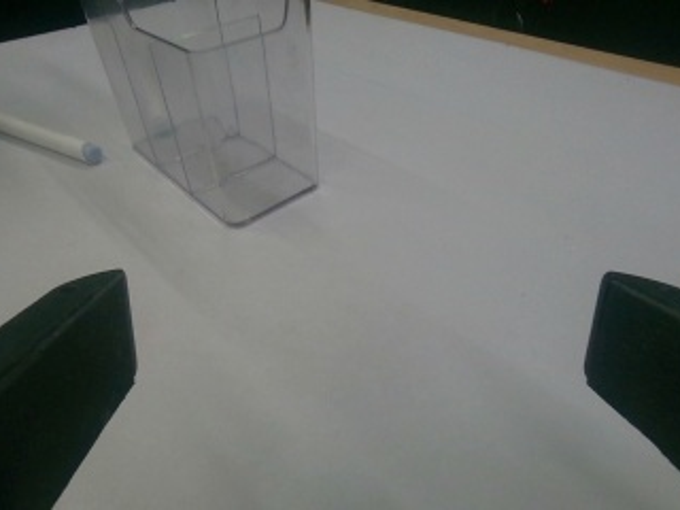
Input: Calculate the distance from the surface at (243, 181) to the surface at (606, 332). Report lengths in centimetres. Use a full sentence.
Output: The surface at (243, 181) and the surface at (606, 332) are 17.2 centimeters apart.
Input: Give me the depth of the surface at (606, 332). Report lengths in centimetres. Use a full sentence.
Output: The z-distance from the camera to the surface at (606, 332) is 8.8 centimeters.
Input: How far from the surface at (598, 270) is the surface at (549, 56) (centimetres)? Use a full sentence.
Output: In the real scene, the surface at (549, 56) and the surface at (598, 270) are separated by 27.2 centimeters, point to point.
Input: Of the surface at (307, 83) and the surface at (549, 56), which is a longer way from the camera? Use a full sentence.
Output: Out of the surface at (307, 83) and the surface at (549, 56), the one further from the camera is the surface at (549, 56).
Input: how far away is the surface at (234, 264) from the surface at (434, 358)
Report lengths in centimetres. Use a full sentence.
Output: The surface at (434, 358) and the surface at (234, 264) are 9.7 centimeters apart.
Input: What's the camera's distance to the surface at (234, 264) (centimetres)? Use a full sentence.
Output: In camera coordinates, the surface at (234, 264) has a depth of 21.0 centimeters.
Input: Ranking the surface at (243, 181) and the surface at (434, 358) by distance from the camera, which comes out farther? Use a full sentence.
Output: Of the pair the surface at (243, 181) and the surface at (434, 358), the one farther out is the surface at (243, 181).
